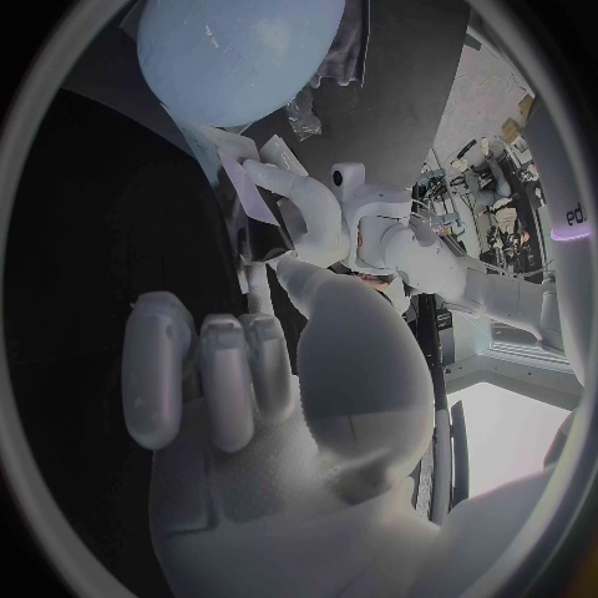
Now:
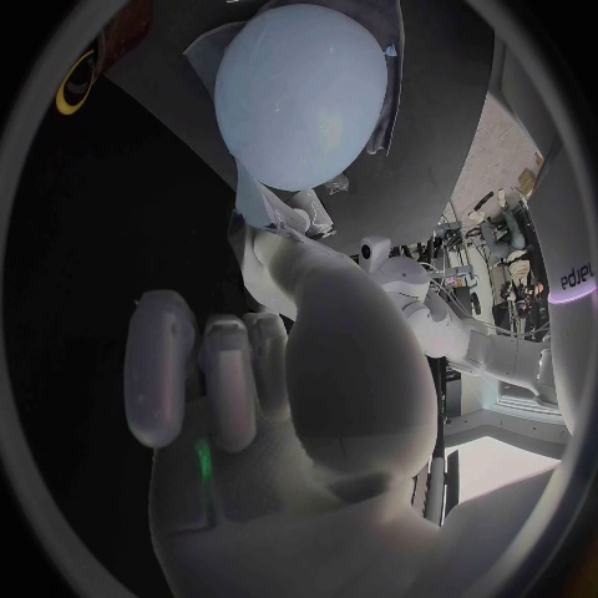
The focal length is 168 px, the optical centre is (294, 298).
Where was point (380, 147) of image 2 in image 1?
[353, 78]
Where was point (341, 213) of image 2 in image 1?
[316, 161]
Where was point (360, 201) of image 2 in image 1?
[336, 144]
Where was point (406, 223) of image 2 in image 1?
[389, 167]
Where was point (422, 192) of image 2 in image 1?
[404, 130]
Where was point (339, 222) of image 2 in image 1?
[314, 169]
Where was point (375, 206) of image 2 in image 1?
[353, 149]
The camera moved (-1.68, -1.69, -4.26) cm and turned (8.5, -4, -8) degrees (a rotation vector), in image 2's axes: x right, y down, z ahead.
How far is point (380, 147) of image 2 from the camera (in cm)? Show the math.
In image 1: (353, 78)
Lens distortion: too large to triangulate
Depth by eye ≈ 26.5 cm
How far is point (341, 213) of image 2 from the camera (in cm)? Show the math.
In image 1: (316, 161)
Lens distortion: too large to triangulate
Depth by eye ≈ 46.3 cm
